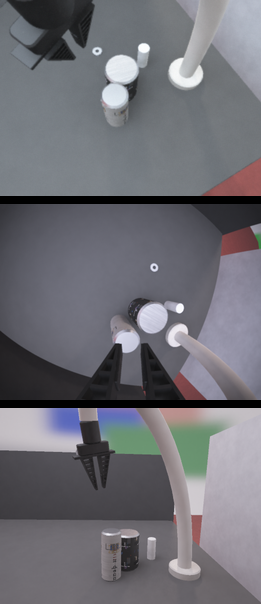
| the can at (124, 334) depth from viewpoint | 0.203 m |
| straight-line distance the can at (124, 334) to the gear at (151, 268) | 0.218 m |
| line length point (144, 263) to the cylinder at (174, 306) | 0.157 m |
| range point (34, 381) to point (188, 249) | 0.896 m |
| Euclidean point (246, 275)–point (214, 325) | 0.358 m |
